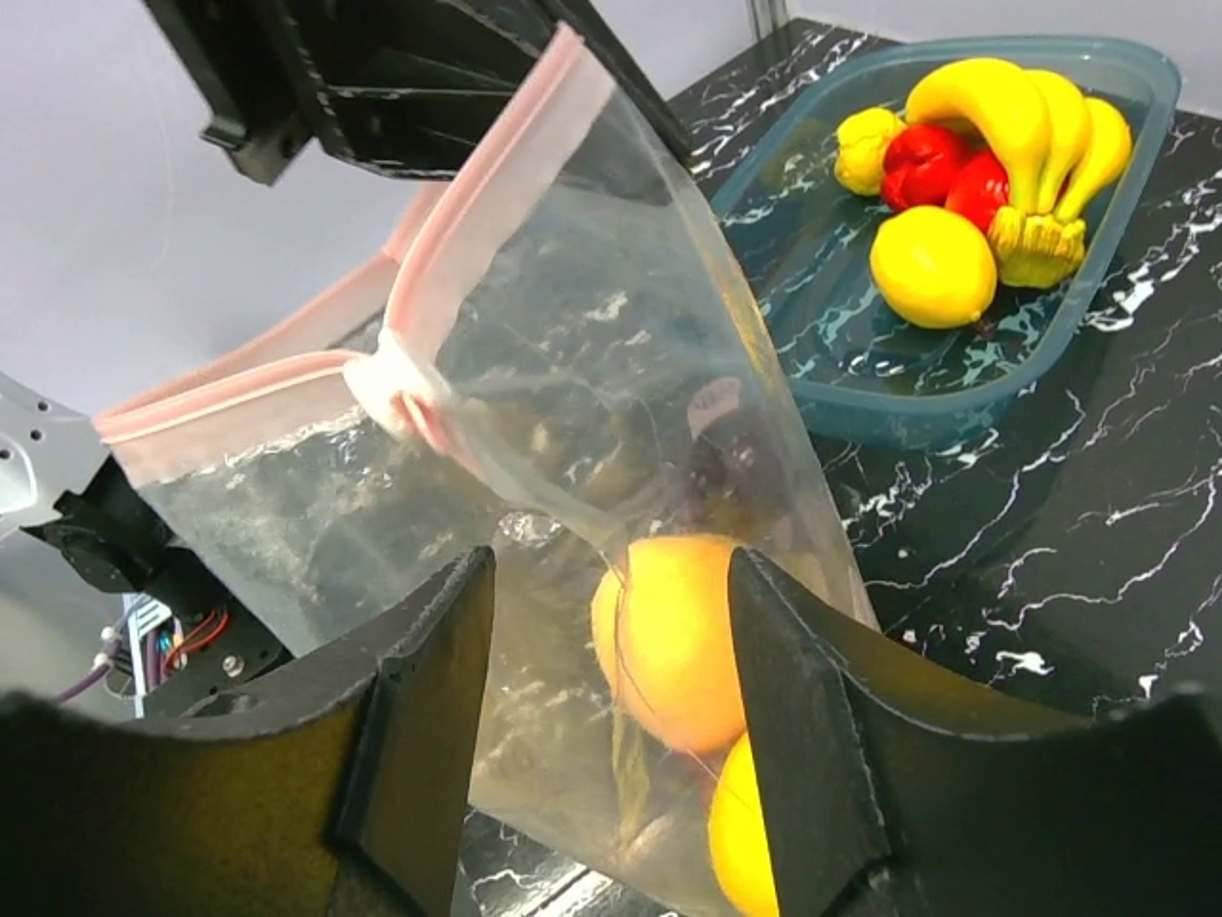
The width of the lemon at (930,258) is 72 mm.
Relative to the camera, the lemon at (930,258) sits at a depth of 452 mm.
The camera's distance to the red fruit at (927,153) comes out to 516 mm.
